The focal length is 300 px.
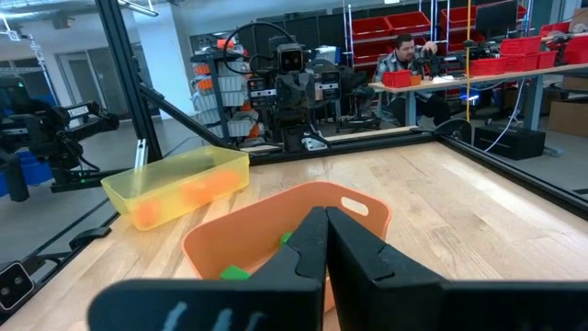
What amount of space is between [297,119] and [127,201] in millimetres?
409

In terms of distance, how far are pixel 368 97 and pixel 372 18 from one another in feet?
4.460

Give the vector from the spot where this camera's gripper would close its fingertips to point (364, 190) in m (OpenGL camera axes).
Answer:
(0.116, -0.026, -0.433)

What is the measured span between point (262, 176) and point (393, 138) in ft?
1.153

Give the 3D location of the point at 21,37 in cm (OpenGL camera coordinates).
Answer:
(-380.2, 179.7, -408.1)

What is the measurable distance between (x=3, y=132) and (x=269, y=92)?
0.590 meters

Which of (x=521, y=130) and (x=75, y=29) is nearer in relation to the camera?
(x=521, y=130)

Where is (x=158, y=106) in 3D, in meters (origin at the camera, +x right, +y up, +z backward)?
(-0.324, 0.143, -0.699)

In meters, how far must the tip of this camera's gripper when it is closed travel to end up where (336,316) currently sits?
0.220

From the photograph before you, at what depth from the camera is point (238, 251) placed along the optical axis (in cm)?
37.0

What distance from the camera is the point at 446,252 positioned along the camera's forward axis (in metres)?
0.355

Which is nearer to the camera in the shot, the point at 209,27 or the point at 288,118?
the point at 288,118

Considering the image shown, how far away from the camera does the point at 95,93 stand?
454.4cm

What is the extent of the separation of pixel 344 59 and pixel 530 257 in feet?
14.722

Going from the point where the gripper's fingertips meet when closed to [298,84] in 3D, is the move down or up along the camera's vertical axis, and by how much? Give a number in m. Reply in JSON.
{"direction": "up", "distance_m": 0.173}

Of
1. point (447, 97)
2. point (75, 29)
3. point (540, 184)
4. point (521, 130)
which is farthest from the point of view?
point (75, 29)

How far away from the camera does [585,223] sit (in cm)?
36.8

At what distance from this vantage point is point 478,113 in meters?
3.680

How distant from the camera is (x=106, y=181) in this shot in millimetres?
583

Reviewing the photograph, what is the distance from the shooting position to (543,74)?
2.405 meters

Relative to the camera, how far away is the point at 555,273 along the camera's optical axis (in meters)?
0.301

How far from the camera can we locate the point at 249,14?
14.780 ft

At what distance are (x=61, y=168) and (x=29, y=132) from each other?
0.112 m

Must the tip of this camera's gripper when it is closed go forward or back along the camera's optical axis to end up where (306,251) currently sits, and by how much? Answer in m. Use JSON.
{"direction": "back", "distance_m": 0.040}

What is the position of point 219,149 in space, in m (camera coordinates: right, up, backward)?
(-0.181, 0.041, -0.705)

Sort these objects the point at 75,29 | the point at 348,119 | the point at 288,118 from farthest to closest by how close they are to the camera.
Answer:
the point at 75,29 > the point at 348,119 > the point at 288,118

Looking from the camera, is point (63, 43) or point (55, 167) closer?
point (55, 167)
